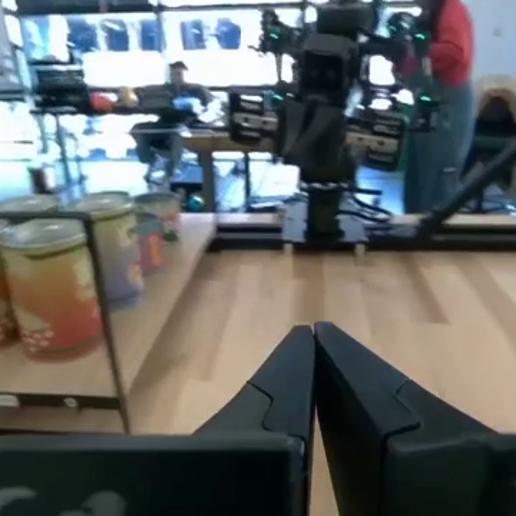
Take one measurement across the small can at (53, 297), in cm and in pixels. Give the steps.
Real size ≈ 11.3 cm
Edge pixels: (38, 219), (66, 358)
Size in pixels = √((66 - 38)² + (358 - 219)²) = 142 px
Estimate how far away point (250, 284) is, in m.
0.600
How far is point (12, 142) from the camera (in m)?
3.587
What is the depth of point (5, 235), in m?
0.348
